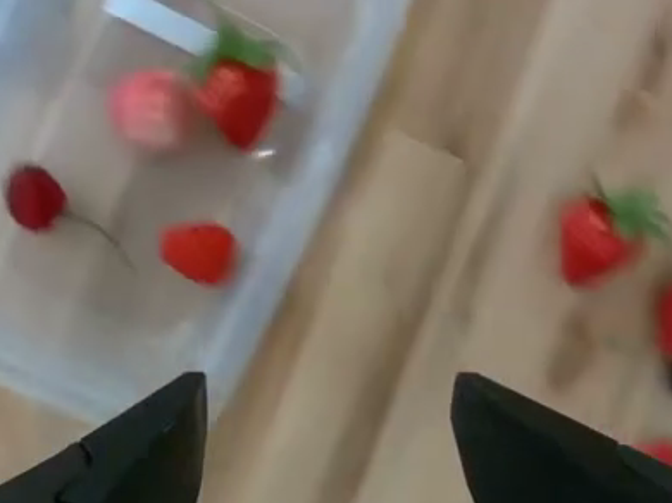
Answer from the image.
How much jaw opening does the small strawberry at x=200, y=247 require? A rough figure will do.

3 cm

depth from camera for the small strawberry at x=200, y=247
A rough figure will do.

21 cm

